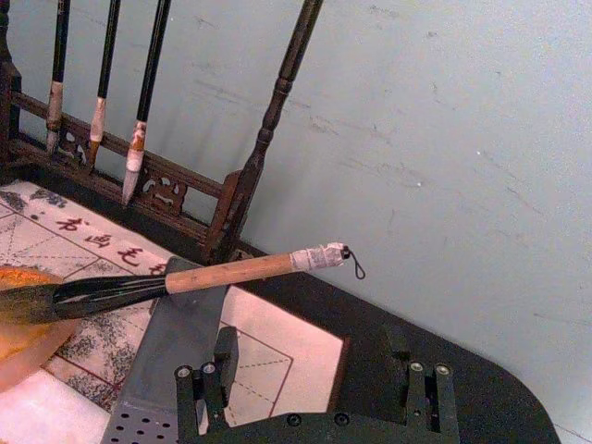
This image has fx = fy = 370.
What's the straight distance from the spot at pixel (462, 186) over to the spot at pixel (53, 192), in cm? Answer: 44.1 centimeters
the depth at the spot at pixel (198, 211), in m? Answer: 0.465 meters
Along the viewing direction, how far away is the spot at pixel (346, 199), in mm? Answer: 412 millimeters
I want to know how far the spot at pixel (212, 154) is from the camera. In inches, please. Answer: 17.3 inches
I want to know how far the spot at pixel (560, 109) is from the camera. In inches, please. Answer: 12.8 inches
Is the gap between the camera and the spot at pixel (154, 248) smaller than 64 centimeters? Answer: Yes
